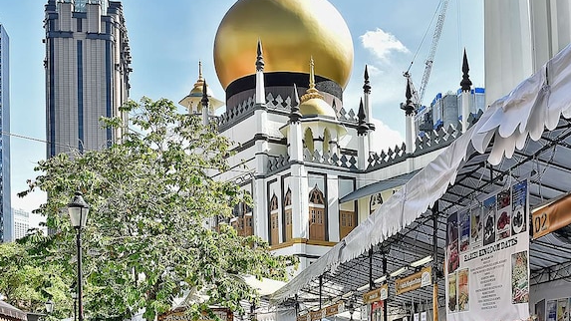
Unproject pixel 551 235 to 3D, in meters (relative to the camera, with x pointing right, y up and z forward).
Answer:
(4.21, -1.19, 15.21)

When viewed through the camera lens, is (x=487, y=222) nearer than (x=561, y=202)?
No

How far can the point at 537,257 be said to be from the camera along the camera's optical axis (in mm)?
17731

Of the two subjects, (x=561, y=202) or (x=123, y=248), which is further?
(x=123, y=248)

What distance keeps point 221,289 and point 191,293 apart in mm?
876

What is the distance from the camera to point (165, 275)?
26487 mm

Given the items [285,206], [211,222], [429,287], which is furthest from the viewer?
[285,206]

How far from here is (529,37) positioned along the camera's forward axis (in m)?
32.4

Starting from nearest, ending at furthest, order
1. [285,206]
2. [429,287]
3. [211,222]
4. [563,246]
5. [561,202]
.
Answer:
[561,202]
[563,246]
[429,287]
[211,222]
[285,206]

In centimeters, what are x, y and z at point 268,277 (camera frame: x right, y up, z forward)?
(-55, -377, 3076)

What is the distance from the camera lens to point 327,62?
65796mm

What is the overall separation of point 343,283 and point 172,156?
620 cm

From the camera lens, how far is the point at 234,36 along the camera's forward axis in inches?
2585

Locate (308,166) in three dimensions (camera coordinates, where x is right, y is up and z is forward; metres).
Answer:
(1.44, -0.41, 60.26)

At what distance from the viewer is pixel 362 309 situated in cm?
3230

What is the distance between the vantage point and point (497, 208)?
10.5 metres

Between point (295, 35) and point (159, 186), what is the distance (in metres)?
39.0

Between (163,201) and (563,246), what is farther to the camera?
(163,201)

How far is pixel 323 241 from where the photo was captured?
59.9 m

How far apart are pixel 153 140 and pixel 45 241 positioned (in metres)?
4.26

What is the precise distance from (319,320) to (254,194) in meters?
33.2

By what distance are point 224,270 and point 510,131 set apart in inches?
789

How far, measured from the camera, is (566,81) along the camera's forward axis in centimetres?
719
